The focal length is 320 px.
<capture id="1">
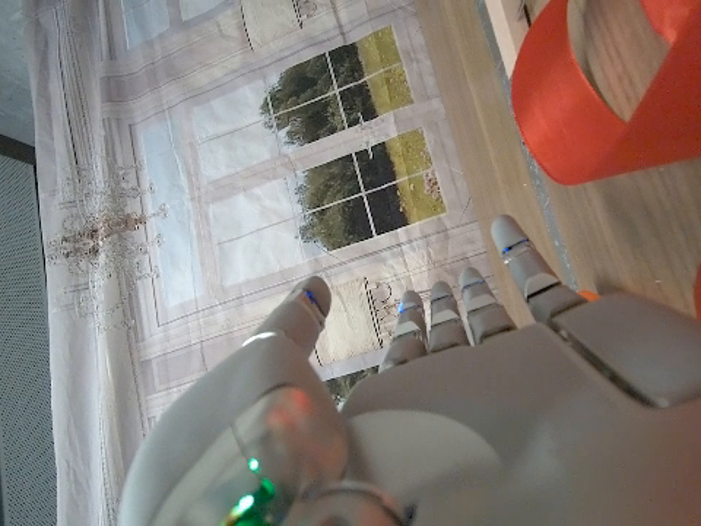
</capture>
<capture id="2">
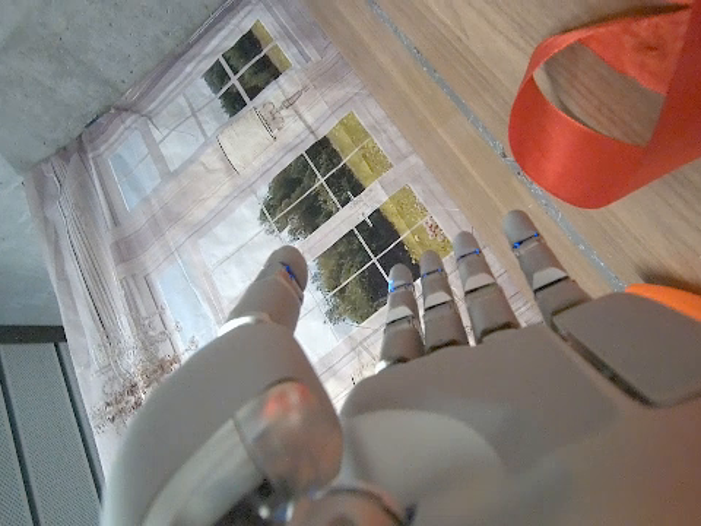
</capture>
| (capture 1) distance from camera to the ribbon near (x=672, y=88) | 9 centimetres |
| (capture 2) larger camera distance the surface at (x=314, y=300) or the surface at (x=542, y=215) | the surface at (x=314, y=300) |
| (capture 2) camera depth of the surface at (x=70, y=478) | 123 centimetres |
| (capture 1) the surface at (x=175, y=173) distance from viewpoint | 67 centimetres |
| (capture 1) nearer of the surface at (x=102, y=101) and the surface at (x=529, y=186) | the surface at (x=529, y=186) |
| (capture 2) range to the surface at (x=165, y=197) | 78 centimetres |
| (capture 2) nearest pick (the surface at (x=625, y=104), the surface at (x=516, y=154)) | the surface at (x=625, y=104) |
